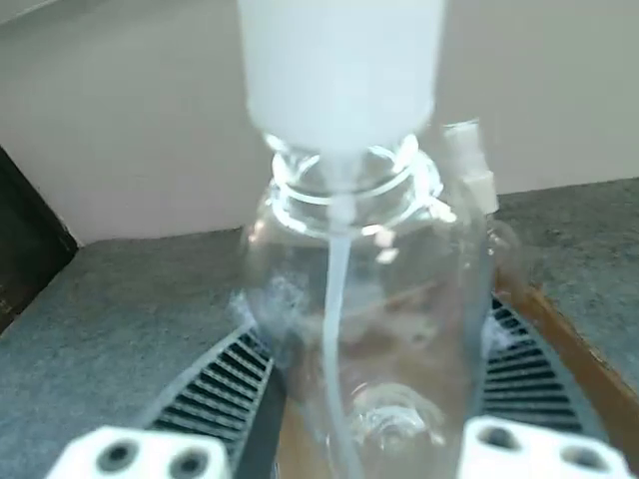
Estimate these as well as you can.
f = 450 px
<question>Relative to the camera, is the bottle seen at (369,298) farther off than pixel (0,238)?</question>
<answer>nope</answer>
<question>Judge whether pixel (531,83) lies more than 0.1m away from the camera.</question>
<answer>yep</answer>
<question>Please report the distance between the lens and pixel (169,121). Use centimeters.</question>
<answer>40.7cm</answer>
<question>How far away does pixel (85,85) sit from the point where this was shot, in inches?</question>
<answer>15.8in</answer>
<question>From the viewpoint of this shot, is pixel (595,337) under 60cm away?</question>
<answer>yep</answer>
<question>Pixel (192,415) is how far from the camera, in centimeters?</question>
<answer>8.8cm</answer>
